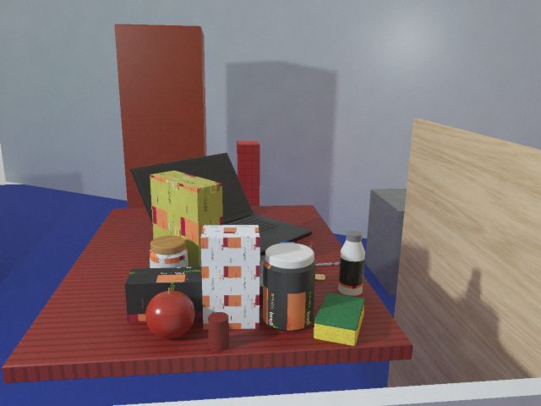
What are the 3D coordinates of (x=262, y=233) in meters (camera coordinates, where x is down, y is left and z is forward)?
(0.079, 0.021, 1.209)

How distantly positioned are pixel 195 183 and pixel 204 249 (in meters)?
0.195

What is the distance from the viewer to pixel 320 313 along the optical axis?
77.8 cm

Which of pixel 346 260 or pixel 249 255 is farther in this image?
pixel 346 260

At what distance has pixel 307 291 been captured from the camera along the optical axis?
77.2 centimetres

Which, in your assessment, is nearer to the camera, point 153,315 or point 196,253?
point 153,315

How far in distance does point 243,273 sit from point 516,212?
0.609 m

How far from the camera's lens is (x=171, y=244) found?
0.869 metres

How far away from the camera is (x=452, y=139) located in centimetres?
124.2

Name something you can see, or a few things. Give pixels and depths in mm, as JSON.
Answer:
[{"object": "jar", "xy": [288, 287], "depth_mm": 758}, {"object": "cylinder", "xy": [218, 331], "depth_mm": 719}, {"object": "box", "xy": [159, 283], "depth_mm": 795}, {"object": "bottle", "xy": [352, 265], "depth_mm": 896}]

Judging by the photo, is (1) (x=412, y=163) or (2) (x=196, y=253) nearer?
(2) (x=196, y=253)

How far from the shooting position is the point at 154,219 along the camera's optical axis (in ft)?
3.273

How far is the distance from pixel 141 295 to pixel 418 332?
0.997m

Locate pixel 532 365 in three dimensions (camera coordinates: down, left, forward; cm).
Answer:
(32.6, -52.5, 94.3)

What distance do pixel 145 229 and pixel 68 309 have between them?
0.432 metres

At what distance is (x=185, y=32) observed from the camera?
6.214ft

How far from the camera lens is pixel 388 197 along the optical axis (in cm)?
288.4

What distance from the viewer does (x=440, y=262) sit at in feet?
4.331
